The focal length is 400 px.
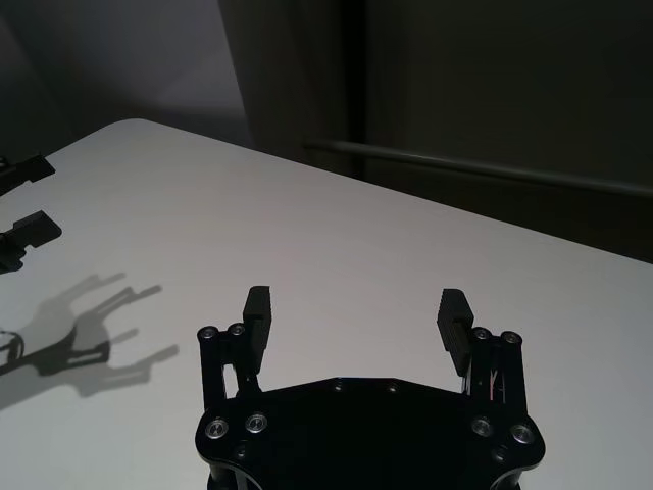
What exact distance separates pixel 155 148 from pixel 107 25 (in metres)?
0.215

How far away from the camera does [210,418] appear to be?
0.108 m

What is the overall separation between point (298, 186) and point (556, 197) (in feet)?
1.997

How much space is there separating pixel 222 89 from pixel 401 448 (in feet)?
2.037

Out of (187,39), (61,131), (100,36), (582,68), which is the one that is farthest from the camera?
(61,131)

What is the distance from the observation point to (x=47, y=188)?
564 mm

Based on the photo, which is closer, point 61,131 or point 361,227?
point 361,227

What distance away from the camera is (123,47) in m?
0.644

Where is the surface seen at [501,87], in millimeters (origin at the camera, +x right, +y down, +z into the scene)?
(339, -318, 784)

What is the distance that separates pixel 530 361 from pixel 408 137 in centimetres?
72.7

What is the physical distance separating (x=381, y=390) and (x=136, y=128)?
27.66 inches

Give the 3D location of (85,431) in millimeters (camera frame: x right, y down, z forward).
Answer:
(-187, 139, 305)

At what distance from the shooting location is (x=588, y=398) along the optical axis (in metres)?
0.288

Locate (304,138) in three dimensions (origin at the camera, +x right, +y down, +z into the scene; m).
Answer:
(-0.050, -0.227, 0.823)

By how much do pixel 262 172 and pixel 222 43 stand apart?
19.5 cm

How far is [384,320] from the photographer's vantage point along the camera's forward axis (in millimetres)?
353

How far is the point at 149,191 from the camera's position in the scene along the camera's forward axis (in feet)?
1.750

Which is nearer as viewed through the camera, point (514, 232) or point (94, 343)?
point (94, 343)

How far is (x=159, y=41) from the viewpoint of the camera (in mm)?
605

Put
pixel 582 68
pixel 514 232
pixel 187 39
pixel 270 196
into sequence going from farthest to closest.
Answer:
pixel 582 68, pixel 187 39, pixel 270 196, pixel 514 232

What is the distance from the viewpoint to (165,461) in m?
0.284

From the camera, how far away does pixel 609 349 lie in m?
0.313

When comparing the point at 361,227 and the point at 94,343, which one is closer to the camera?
the point at 94,343
